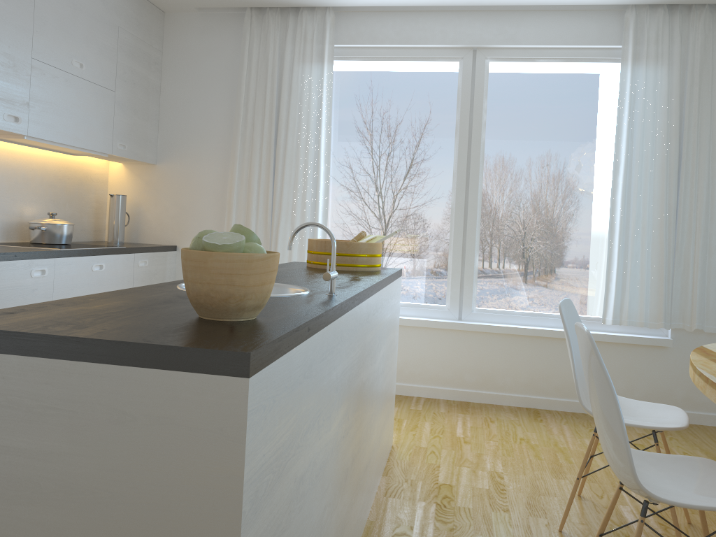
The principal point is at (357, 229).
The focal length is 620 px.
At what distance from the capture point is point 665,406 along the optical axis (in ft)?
8.55

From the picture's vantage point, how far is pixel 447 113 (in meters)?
4.41

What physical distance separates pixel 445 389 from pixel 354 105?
2125mm

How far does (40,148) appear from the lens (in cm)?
380

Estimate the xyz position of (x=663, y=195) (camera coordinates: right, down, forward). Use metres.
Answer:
(1.96, -0.22, 3.97)

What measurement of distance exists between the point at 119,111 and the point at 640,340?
3764 mm

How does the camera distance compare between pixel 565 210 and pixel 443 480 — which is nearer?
pixel 443 480

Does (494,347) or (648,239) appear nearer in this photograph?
(648,239)

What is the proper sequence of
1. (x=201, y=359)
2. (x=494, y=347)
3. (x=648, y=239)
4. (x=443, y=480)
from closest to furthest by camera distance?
(x=201, y=359) → (x=443, y=480) → (x=648, y=239) → (x=494, y=347)

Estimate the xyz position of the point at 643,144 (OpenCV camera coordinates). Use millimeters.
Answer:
(1855, -552, 4019)

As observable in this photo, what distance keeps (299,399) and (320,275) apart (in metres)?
1.30

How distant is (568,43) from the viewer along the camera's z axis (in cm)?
418

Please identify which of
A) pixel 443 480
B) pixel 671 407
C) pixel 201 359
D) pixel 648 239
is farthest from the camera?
pixel 648 239

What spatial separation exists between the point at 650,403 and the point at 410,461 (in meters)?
1.16

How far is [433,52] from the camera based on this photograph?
4.39 meters

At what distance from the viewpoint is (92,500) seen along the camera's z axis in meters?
1.01

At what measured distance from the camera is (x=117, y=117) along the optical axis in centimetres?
413

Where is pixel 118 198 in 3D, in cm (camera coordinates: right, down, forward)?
(-174, -23, 449)

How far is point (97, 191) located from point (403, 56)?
2.47 m

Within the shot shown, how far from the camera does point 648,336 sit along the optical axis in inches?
161

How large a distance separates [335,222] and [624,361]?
2188 mm

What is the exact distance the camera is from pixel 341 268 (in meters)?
2.95

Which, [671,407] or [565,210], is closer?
[671,407]
